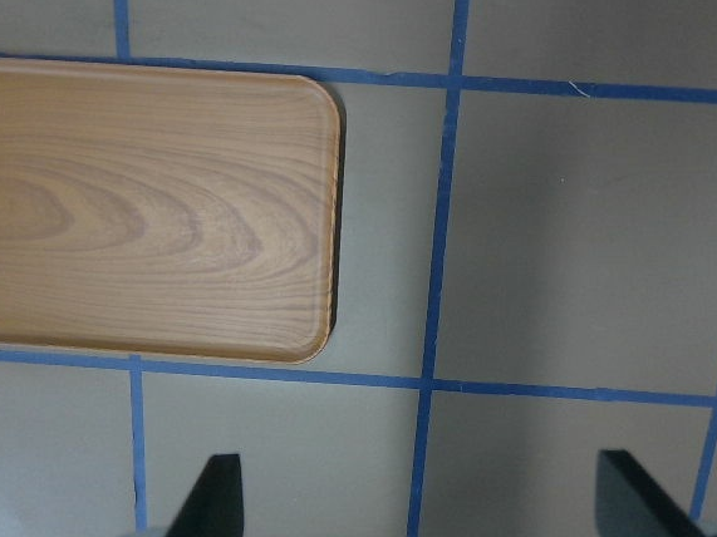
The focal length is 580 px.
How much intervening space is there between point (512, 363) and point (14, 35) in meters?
0.46

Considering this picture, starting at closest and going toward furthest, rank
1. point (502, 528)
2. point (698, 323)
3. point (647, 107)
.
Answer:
1. point (647, 107)
2. point (698, 323)
3. point (502, 528)

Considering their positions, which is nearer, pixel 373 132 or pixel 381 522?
pixel 373 132

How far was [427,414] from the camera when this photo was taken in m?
0.49

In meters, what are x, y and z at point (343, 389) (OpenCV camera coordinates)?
(-0.013, 0.101, 0.489)

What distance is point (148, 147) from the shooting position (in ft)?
1.46

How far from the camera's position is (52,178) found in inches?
17.85

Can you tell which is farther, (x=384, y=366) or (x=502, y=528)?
(x=502, y=528)

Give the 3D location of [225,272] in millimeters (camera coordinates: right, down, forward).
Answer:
(-106, 3, 467)

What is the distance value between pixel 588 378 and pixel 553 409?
3.9 centimetres

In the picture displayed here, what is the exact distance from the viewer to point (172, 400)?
0.50m

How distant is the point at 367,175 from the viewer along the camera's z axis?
0.44 m

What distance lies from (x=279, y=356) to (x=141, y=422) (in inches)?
5.41

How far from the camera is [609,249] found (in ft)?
1.47

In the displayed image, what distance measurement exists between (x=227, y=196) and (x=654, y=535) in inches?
15.25

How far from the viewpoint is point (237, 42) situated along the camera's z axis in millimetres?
422

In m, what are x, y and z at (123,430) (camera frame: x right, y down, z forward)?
(-0.203, 0.140, 0.509)

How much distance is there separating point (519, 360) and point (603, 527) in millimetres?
342

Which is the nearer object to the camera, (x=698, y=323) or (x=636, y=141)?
(x=636, y=141)

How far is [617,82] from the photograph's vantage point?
41.7 cm

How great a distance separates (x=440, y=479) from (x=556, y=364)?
14.3 cm

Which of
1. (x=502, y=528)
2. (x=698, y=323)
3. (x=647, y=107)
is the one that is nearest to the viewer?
(x=647, y=107)

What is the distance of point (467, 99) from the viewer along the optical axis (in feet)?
1.40
